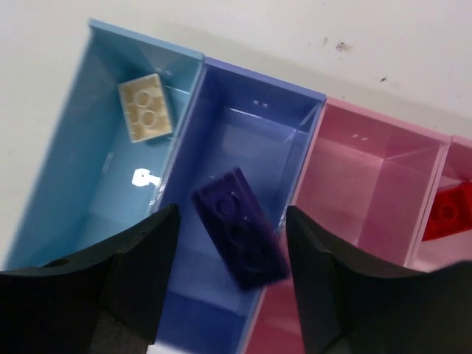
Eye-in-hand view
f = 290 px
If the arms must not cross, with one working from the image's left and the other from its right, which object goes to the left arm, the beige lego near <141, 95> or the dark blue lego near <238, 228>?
the beige lego
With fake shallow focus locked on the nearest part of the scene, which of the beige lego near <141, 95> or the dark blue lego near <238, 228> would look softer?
the beige lego
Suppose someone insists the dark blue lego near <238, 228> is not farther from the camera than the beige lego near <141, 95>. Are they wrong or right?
right
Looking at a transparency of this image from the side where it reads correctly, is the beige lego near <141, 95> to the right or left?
left
